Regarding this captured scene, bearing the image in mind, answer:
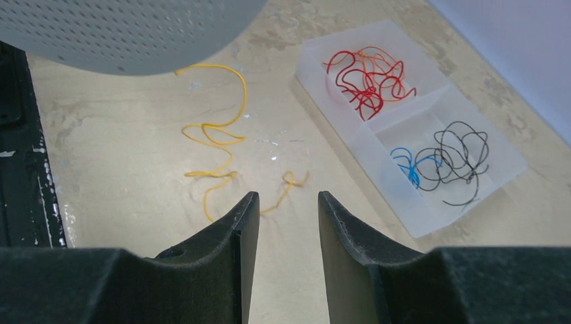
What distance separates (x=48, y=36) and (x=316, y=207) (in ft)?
0.91

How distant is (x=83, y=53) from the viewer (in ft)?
0.45

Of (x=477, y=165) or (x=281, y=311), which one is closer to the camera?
(x=281, y=311)

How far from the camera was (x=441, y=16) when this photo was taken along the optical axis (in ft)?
1.95

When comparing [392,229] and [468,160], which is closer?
[392,229]

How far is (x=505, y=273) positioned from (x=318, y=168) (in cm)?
33.9

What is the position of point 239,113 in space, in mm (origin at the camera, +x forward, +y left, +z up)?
(391, 61, 65)

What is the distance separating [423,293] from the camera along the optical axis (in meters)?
0.04

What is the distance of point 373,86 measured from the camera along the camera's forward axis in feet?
1.43

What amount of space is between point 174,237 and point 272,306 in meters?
0.12

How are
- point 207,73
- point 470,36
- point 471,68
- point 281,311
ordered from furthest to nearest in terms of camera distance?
point 470,36 > point 471,68 > point 207,73 > point 281,311

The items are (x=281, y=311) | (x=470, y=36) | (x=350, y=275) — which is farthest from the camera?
(x=470, y=36)

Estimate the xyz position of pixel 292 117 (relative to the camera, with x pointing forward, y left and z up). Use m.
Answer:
(0.402, -0.010, 0.060)

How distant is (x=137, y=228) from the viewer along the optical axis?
0.30 m

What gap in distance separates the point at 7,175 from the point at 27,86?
120 millimetres

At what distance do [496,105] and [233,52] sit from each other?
447 mm

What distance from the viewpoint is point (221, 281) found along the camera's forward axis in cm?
6.7

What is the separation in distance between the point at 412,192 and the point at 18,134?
43.7cm

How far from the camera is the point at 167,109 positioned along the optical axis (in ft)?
1.23

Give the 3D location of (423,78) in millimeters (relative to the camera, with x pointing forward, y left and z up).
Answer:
(442, -210, 127)

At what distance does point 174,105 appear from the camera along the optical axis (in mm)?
380

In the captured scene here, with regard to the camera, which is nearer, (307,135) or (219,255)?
(219,255)

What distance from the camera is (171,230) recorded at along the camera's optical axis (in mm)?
306
